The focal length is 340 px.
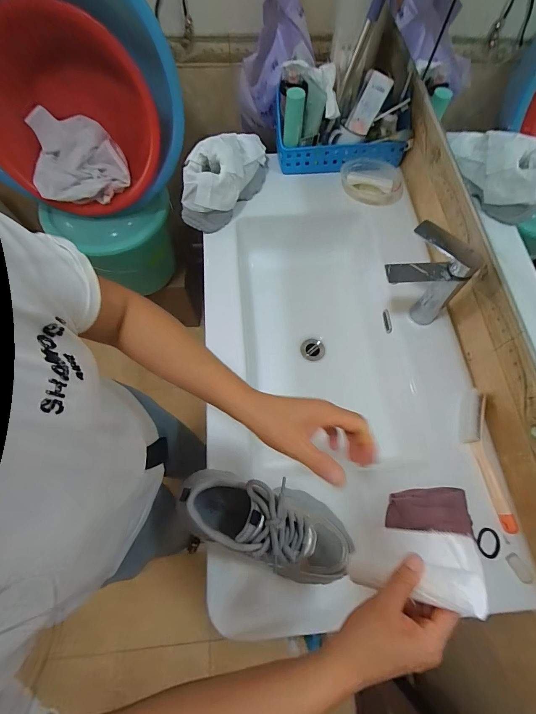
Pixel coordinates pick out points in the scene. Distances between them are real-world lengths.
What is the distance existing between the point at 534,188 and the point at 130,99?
905 mm

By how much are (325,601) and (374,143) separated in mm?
944

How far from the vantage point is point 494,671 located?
633mm

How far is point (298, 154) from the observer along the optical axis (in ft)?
2.611

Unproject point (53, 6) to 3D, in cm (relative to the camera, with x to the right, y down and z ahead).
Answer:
(-37.2, -60.9, 58.4)

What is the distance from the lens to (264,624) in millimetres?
475

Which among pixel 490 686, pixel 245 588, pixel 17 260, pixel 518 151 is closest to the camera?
pixel 17 260

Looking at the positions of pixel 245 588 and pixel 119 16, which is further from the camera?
pixel 119 16

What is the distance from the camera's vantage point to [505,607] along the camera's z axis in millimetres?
509

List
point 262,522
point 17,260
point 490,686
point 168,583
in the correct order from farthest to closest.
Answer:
point 168,583 → point 490,686 → point 262,522 → point 17,260

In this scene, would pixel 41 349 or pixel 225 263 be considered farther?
pixel 225 263

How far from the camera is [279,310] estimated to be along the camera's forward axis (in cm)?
100.6

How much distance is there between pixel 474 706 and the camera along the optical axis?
65.6 centimetres

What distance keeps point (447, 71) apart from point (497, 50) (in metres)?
0.275

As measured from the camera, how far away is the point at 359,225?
0.813 m

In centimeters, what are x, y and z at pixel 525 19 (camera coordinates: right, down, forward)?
(61.6, -80.8, 80.6)

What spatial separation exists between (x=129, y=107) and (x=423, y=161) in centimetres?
68.3

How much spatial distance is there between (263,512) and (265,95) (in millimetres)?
858

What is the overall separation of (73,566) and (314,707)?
229 mm

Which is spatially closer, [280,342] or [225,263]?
[225,263]

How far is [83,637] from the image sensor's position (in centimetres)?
102.5

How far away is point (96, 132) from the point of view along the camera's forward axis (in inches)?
31.15

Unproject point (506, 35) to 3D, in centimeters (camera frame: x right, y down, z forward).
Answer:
(57.9, -78.1, 81.8)
